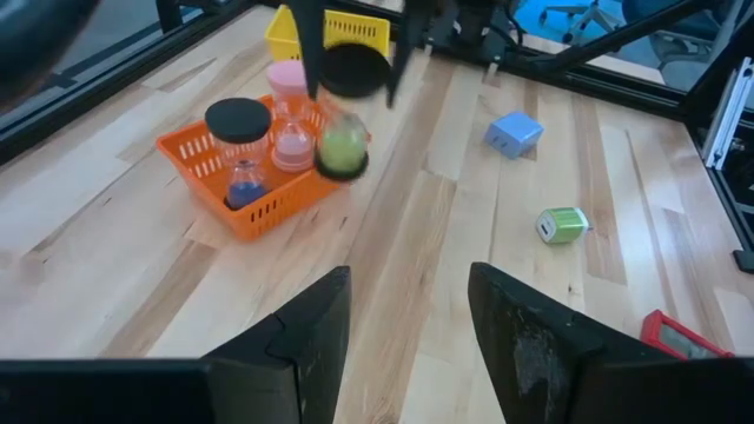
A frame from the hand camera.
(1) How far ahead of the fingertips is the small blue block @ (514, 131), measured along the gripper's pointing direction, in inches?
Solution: 14.3 inches
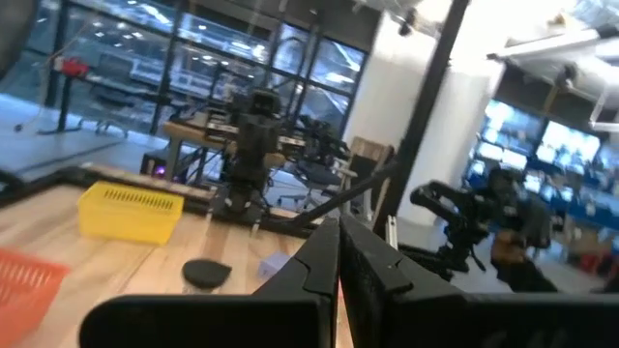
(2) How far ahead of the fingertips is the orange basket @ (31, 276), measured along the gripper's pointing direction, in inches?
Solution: 6.6 inches
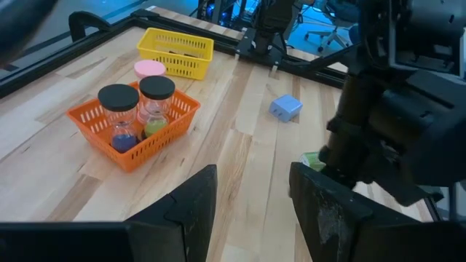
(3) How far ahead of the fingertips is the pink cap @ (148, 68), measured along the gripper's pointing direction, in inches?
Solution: 10.0 inches
